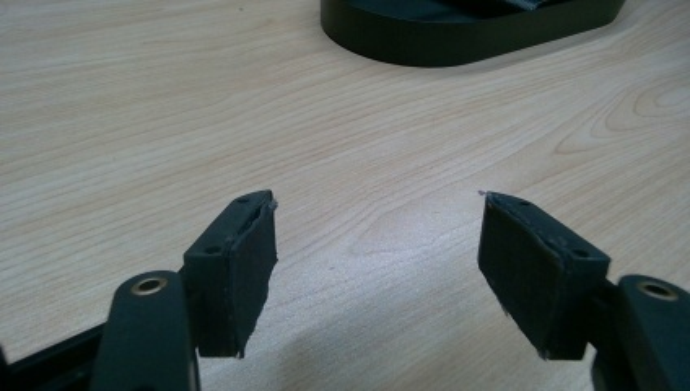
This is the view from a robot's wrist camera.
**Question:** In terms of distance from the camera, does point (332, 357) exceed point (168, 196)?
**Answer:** No

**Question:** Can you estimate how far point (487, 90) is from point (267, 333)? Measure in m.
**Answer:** 0.198

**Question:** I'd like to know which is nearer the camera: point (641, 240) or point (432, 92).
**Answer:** point (641, 240)

